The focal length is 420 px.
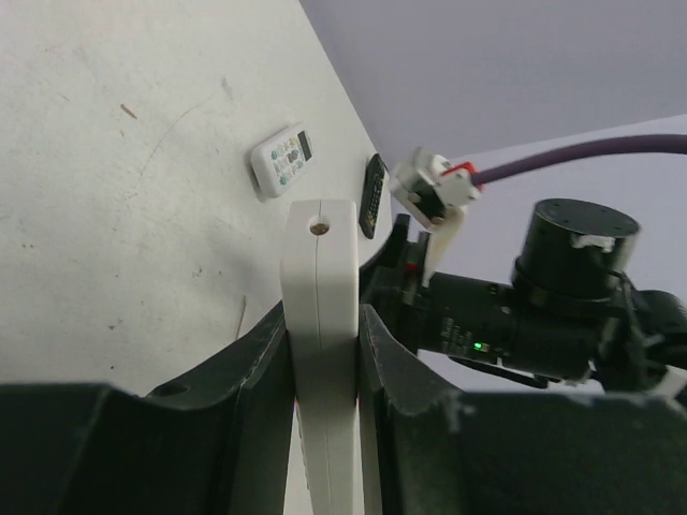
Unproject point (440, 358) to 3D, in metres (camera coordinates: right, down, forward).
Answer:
(0.201, 0.196, 0.855)

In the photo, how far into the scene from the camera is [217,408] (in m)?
0.06

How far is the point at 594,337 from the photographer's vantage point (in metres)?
0.26

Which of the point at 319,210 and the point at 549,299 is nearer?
the point at 319,210

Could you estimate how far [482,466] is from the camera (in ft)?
0.10

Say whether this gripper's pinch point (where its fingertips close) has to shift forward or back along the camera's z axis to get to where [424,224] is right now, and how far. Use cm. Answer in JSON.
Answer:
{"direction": "forward", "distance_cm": 10.2}

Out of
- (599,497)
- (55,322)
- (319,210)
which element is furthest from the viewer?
(55,322)

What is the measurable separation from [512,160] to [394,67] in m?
0.37

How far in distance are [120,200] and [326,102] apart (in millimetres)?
448

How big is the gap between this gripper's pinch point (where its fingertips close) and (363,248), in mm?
568

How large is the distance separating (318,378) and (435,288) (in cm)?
17.2

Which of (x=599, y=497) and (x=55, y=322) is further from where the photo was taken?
(x=55, y=322)

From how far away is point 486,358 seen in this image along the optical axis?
28.0 centimetres

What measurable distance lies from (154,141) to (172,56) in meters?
0.08

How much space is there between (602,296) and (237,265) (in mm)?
264

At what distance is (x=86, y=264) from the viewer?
21.8 cm

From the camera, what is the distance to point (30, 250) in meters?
0.19

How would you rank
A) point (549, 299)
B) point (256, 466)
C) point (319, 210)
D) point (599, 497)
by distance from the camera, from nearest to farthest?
point (599, 497)
point (256, 466)
point (319, 210)
point (549, 299)

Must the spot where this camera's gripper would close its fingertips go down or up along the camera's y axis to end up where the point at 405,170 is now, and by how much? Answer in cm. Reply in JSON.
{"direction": "up", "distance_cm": 7.0}

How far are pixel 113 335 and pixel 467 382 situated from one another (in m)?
0.73

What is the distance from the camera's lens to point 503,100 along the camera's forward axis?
81.9 cm

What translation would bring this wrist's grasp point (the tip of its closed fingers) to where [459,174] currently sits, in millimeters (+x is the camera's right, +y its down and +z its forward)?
(68, -64, 76)

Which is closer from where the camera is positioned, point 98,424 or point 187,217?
point 98,424

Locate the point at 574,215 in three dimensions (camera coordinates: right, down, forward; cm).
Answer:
(13.5, -2.7, 24.1)

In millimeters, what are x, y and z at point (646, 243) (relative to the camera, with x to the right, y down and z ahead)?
(579, -37, 791)

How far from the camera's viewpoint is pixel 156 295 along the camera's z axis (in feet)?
0.86

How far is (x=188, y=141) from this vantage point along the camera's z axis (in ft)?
1.02
